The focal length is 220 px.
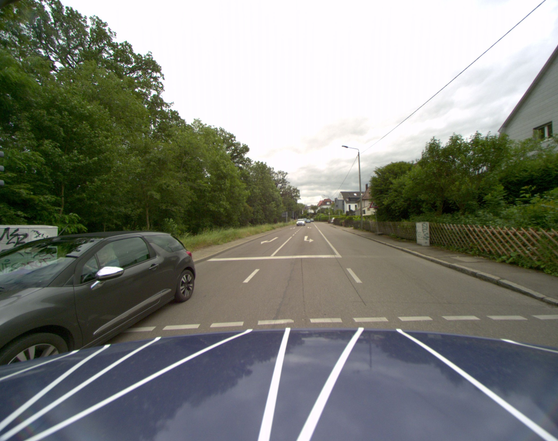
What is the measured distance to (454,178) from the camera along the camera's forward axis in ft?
29.9

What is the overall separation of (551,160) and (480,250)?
470cm

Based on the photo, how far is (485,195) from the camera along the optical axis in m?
8.43

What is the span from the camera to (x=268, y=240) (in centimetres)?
1793

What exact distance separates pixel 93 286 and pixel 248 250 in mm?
9756

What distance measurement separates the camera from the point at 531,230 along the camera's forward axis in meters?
5.91

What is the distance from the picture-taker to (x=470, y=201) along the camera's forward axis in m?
8.62

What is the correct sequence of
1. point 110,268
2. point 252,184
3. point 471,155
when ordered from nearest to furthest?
point 110,268
point 471,155
point 252,184

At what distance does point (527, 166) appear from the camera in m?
8.90

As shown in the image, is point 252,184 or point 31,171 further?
point 252,184

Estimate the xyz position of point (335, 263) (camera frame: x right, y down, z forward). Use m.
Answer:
(2.08, 1.56, 7.81)

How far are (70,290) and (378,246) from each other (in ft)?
40.1

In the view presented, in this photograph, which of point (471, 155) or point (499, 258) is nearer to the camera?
point (499, 258)

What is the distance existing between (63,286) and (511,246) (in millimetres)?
9352

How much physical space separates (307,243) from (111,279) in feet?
38.8

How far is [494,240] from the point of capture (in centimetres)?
676

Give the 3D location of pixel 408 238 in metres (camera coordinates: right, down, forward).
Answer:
(7.40, 1.01, 11.93)

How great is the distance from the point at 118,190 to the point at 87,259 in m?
9.96

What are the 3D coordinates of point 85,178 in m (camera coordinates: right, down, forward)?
(-9.93, -2.17, 11.65)

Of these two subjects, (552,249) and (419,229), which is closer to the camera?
(552,249)

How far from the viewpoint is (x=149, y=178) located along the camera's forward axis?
50.4 ft

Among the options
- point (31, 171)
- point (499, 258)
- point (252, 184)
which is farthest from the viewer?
point (252, 184)

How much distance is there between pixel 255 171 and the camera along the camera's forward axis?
4344 centimetres
